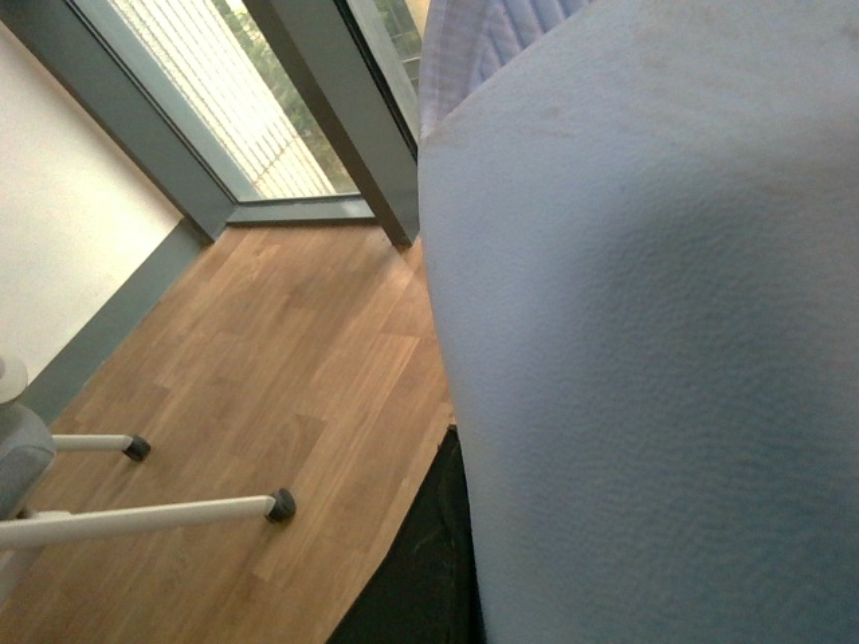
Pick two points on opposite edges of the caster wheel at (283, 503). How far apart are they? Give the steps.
True size ≈ 5.1 cm
Edges: (278, 522), (287, 490)
Size in pixels = √((287 - 278)² + (522 - 490)²) = 33 px
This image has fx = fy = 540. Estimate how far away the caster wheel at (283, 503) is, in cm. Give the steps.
Depth = focal length · true size / size in pixels = 540 · 5.1 / 33 = 83.5 cm
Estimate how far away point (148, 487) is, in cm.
103.3
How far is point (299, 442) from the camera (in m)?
0.953
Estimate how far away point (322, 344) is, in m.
1.113
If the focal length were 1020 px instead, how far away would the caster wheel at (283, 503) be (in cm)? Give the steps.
Depth = focal length · true size / size in pixels = 1020 · 5.1 / 33 = 157.6 cm
